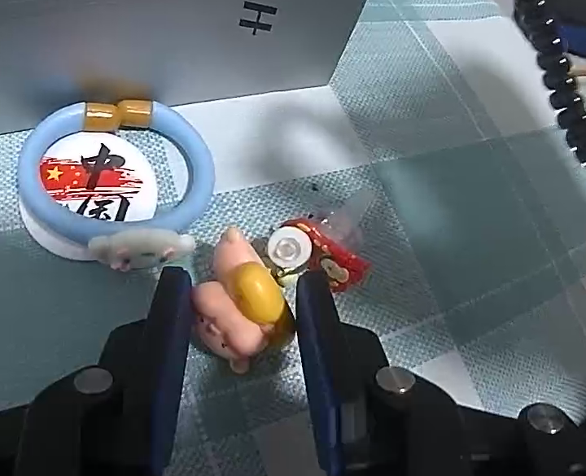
The red charm at column 320, row 249 is at a depth of 13.9 centimetres.
The distance between the lens and the point at column 168, row 338 is 9.2 centimetres.
The actual distance between the pink pig charm at column 238, row 314 and the point at column 136, row 188 is close to 5.1 centimetres.
Depth-wise, of the point at column 146, row 282 and the point at column 518, row 159, the nearer is the point at column 146, row 282.
The camera sees the silver box at column 96, row 33 at a depth of 11.7 centimetres.
